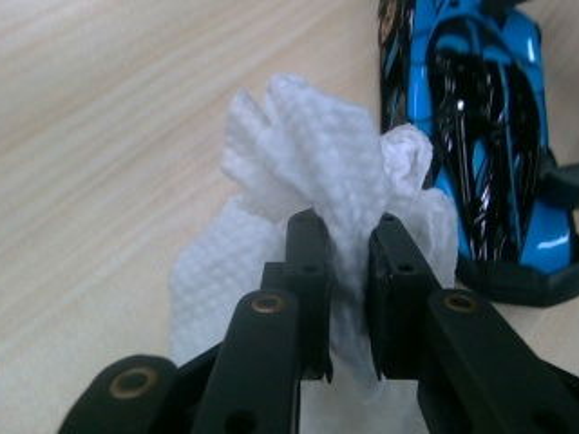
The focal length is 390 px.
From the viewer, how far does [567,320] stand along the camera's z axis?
0.509ft

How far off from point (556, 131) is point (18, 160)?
22.6 centimetres

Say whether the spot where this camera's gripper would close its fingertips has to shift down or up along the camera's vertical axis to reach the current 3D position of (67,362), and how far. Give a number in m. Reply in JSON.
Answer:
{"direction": "down", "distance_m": 0.036}

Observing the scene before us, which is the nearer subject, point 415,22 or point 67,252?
point 67,252

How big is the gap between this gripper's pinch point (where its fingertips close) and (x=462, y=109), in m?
0.070

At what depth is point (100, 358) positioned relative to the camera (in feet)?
0.397

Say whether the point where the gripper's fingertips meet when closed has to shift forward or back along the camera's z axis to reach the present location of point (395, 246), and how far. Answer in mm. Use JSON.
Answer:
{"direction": "back", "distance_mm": 36}

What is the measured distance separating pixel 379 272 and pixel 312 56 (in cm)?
12.3

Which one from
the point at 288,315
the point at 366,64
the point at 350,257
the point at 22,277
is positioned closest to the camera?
the point at 288,315

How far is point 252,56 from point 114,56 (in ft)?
0.174

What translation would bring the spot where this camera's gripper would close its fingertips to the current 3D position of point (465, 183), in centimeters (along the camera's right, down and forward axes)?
(4.6, -1.9, 1.8)

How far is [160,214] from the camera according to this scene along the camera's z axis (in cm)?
13.7

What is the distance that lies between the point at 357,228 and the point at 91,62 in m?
0.125

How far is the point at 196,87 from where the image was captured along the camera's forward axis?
154 mm

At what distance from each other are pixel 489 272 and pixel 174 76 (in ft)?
0.439

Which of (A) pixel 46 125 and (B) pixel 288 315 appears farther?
(A) pixel 46 125

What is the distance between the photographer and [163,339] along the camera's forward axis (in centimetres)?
12.6

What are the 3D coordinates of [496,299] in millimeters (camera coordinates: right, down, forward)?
(66, 26, 122)

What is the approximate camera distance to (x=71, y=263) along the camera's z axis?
0.127 m

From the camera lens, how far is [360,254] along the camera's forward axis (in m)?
0.085

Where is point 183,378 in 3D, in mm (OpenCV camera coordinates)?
(-16, 25, 61)

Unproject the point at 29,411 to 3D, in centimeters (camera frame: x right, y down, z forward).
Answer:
(-7.4, 5.6, 11.4)

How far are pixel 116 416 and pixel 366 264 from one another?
0.054 meters

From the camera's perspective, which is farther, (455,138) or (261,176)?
(455,138)

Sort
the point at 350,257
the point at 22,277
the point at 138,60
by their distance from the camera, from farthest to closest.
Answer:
the point at 138,60, the point at 22,277, the point at 350,257

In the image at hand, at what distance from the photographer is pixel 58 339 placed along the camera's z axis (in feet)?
0.395

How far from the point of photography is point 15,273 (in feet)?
0.404
